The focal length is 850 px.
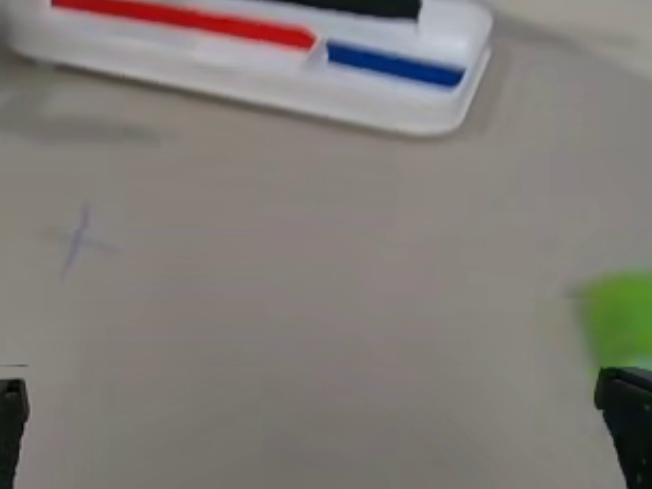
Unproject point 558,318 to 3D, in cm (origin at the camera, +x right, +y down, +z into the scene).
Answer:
(6.7, 2.2, 25.3)

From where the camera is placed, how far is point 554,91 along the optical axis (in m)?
0.36

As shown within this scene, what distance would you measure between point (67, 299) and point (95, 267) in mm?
16

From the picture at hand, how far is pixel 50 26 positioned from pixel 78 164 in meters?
0.08

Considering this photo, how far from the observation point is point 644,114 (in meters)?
0.35

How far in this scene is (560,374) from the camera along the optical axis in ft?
0.77

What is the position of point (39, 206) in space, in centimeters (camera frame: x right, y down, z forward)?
(-9.9, -1.3, 28.6)

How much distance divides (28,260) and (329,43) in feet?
0.51

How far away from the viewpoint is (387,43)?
356mm

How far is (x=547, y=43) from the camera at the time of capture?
1.290 ft

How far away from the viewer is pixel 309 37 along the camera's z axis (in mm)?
357

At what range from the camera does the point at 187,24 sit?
36.2 cm

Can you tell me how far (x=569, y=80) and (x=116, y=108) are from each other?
0.19 metres

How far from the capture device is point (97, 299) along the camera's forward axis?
25.0cm

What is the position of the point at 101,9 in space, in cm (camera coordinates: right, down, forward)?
(-9.7, -10.0, 36.6)

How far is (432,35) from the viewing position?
363mm
